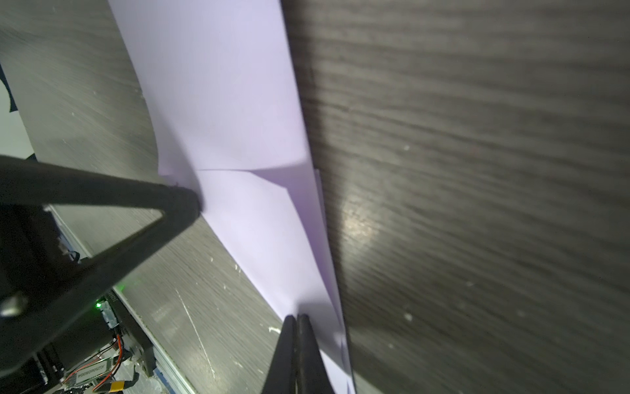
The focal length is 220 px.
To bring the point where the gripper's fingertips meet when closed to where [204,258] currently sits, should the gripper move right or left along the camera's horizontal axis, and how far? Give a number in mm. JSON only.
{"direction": "left", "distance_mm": 56}

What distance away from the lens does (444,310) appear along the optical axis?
6.0 centimetres

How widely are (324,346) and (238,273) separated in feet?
0.17

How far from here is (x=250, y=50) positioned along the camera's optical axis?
6.3 centimetres

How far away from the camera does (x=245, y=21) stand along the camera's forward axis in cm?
6.1

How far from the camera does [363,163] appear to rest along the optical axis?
6.1 centimetres

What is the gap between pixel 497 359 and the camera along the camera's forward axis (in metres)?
0.06

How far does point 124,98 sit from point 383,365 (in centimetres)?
17.6

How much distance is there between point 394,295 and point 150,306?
0.26 metres

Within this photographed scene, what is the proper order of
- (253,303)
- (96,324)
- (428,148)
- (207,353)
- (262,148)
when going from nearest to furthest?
(428,148) → (262,148) → (253,303) → (207,353) → (96,324)

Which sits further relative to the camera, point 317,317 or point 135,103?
point 135,103

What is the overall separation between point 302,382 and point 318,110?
71 millimetres

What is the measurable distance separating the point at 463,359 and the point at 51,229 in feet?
0.53

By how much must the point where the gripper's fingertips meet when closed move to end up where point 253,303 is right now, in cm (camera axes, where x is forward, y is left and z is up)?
(1.9, 2.4, 0.0)

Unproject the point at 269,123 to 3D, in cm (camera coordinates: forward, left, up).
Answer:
(6.9, 1.0, 2.2)

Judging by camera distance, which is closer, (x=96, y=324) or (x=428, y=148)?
(x=428, y=148)

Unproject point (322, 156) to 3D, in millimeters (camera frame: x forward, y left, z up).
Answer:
(67, -6, 12)

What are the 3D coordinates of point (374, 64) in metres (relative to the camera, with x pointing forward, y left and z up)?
(0.052, -0.017, 0.030)

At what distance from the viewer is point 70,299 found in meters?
0.08

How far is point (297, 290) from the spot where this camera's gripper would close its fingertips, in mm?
16

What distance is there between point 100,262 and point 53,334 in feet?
0.08

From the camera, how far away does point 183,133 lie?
96mm

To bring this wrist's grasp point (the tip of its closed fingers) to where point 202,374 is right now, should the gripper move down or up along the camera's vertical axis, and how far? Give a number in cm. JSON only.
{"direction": "down", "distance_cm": 9.4}

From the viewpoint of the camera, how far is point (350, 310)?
79 mm

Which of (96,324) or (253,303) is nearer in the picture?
(253,303)

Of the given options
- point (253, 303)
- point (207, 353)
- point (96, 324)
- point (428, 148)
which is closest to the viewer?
point (428, 148)

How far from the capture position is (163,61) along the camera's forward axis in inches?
3.39
